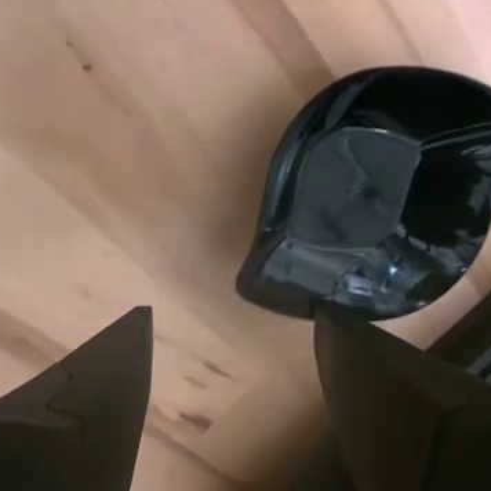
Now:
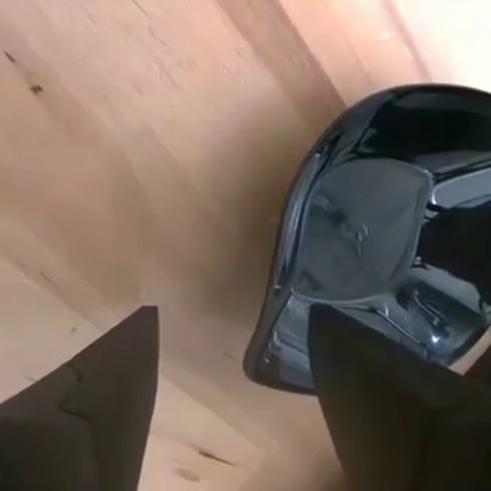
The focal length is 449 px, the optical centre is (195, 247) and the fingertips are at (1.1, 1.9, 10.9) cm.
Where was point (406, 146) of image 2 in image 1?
[391, 119]
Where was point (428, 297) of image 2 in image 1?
[408, 252]
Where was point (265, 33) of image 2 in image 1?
[270, 26]
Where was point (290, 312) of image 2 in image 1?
[282, 250]
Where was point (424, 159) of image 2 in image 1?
[409, 131]
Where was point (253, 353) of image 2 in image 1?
[241, 277]
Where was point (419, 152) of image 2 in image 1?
[405, 124]
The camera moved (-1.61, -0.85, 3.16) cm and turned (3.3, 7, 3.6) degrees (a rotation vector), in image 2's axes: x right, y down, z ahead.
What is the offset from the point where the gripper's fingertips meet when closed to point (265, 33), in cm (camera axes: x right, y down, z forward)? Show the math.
Match in image 1: (270, 26)
Lens distortion: small
With the camera's turn undone = (270, 26) rotated by (-3.3, -7, -3.6) degrees = (201, 57)
Disparity in x = 201 - 265 = -64 px
Pixels from centre = 201 - 195 = 6 px
Depth = (focal length × move right - pixels from centre × move ahead) / disparity = (449 × (-1.61) - 6 × 3.16) / (-64) = (-722.89 - 18.96) / (-64) = -741.85 / (-64) = 11.6 cm
Right of the camera = (x - centre x) × depth / focal length = (265 - 195) × 11.6 / 449 = 1.8 cm
Down from the camera = (y - centre y) × depth / focal length = (33 - 247) × 11.6 / 449 = -5.5 cm
From the fingertips = (right, down, depth) - fingertips = (1.8, -5.5, 11.6) - (1.1, 1.9, 10.9) = (0.7, -7.4, 0.7) cm
Between the fingers? no
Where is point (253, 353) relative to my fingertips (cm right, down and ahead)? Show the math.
Match in image 1: (241, 277)
Lens distortion: small
With the camera's turn undone = (241, 277) rotated by (-3.3, -7, -3.6) degrees = (189, 302)
Disparity in x = 189 - 253 = -64 px
Pixels from centre = 189 - 195 = -6 px
Depth = (focal length × move right - pixels from centre × move ahead) / disparity = (449 × (-1.61) - (-6) × 3.16) / (-64) = (-722.89 - (-18.96)) / (-64) = -703.93 / (-64) = 11.0 cm
Right of the camera = (x - centre x) × depth / focal length = (253 - 195) × 11.0 / 449 = 1.4 cm
Down from the camera = (y - centre y) × depth / focal length = (353 - 247) × 11.0 / 449 = 2.6 cm
From the fingertips = (right, down, depth) - fingertips = (1.4, 2.6, 11.0) - (1.1, 1.9, 10.9) = (0.3, 0.7, 0.1) cm
Between the fingers? yes
